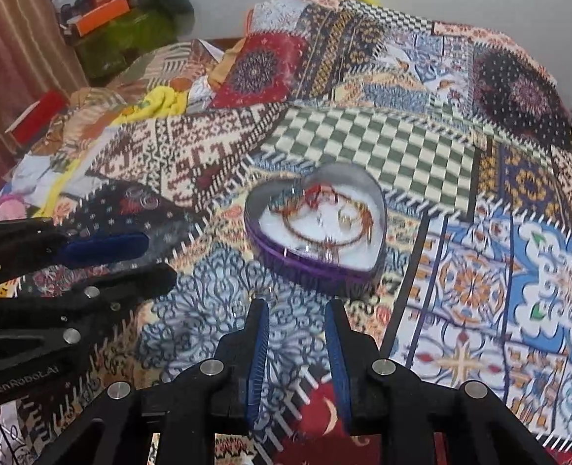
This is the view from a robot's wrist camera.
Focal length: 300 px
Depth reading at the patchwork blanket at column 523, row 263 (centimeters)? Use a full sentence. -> The scene depth at the patchwork blanket at column 523, row 263 is 19.4 cm.
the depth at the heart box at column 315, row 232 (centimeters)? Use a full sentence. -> The z-distance from the camera to the heart box at column 315, row 232 is 20.3 cm.
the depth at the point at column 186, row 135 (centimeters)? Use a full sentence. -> Judging by eye, the point at column 186, row 135 is 32.0 cm from the camera.
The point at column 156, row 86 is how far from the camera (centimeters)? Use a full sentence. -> The point at column 156, row 86 lies at roughly 86.1 cm from the camera.
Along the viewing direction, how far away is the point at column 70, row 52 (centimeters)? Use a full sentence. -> In camera coordinates, the point at column 70, row 52 has a depth of 118.8 cm.
